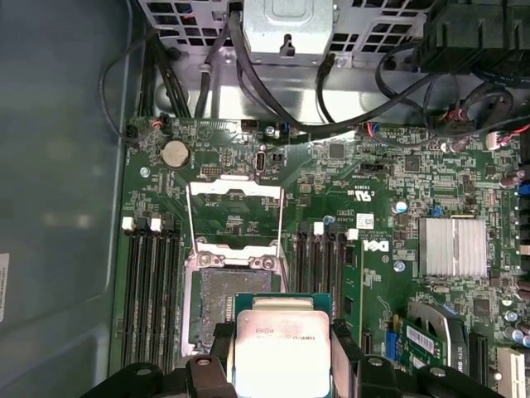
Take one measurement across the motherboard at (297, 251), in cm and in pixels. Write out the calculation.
Actual size: about 30.0 cm
Opposite edges: (119, 244), (520, 260)
Size in the image = sqrt((520 - 119)^2 + (260 - 244)^2) = 401 px
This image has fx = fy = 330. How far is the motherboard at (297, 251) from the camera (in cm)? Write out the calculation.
Distance from the camera = focal length * actual size / size in the image = 330 * 30.0 / 401 = 24.7 cm
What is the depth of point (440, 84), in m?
0.251
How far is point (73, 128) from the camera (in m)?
0.188
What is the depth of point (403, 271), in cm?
24.3
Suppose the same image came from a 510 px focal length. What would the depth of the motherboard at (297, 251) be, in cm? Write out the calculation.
Distance from the camera = focal length * actual size / size in the image = 510 * 30.0 / 401 = 38.2 cm
